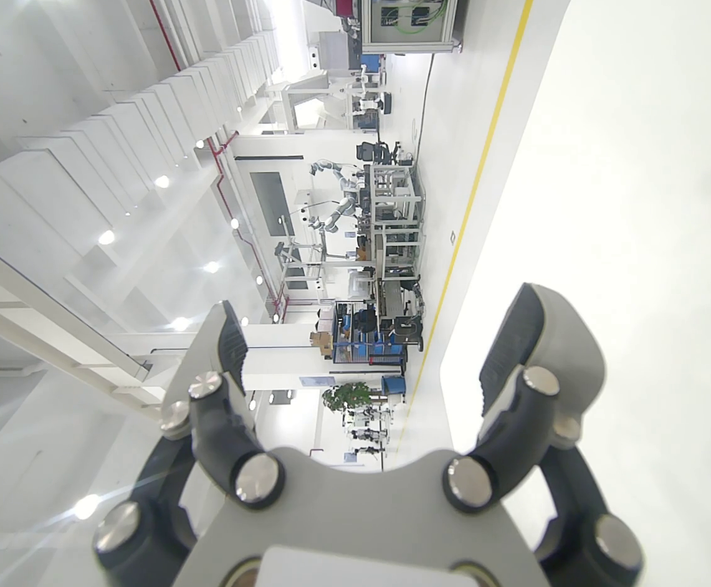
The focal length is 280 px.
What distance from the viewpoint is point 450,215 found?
304.6cm

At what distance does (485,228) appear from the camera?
2.172m

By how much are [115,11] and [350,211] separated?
497.4 cm

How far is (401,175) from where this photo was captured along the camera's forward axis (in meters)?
4.753

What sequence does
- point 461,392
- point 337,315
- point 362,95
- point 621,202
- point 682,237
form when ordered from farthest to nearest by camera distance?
point 362,95 > point 337,315 > point 461,392 > point 621,202 > point 682,237

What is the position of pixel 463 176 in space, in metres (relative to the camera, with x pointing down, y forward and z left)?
(-1.155, 2.624, -1.061)

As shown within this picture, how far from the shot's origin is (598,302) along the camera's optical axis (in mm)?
300

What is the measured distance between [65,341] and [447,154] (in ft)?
16.559

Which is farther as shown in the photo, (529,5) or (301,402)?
(301,402)

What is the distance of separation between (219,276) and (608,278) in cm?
770.9

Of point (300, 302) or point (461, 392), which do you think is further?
point (300, 302)

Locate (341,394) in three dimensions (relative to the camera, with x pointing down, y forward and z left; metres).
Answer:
(2.494, 6.997, 0.321)

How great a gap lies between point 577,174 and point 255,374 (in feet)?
24.404

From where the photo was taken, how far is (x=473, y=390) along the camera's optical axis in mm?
678

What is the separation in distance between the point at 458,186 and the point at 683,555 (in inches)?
117.10

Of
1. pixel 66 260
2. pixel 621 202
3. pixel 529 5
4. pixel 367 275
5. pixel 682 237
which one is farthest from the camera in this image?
pixel 367 275

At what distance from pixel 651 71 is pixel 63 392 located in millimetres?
6302

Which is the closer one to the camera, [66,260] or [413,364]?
[66,260]

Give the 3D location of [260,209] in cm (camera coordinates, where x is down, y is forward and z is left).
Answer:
(-245.4, 807.2, 275.3)

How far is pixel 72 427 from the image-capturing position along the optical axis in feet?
14.644

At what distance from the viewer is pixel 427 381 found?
426.6cm

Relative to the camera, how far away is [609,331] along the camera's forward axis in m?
0.288

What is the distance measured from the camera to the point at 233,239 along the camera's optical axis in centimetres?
737.8
